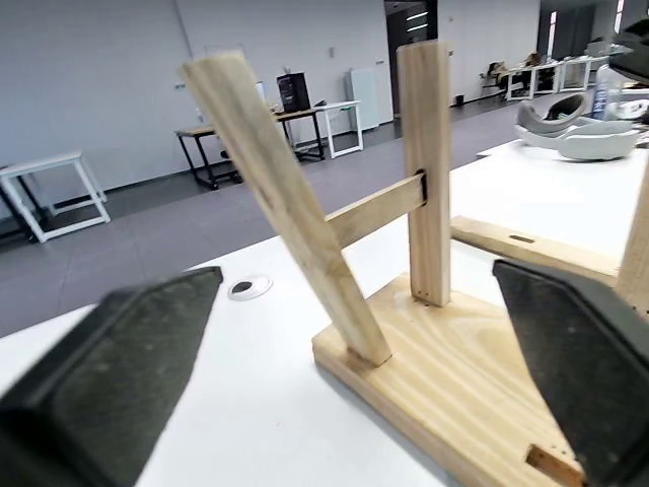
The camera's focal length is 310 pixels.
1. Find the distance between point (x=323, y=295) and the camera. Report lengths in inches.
Looking through the camera, point (x=323, y=295) is about 8 inches away.
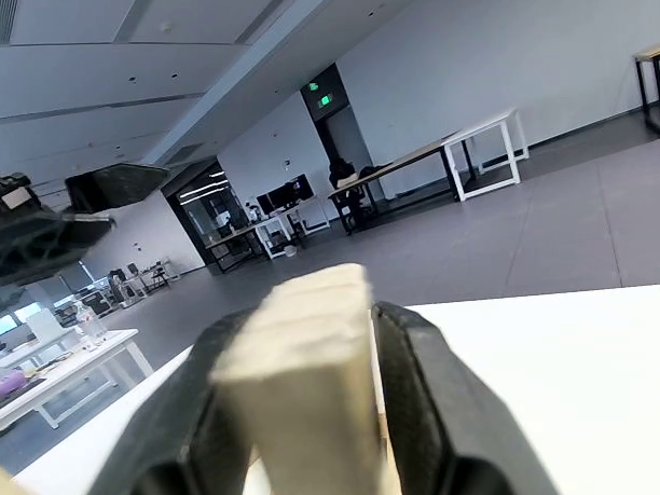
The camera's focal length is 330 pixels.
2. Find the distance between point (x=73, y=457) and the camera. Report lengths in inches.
Looking through the camera, point (x=73, y=457) is about 22 inches away.
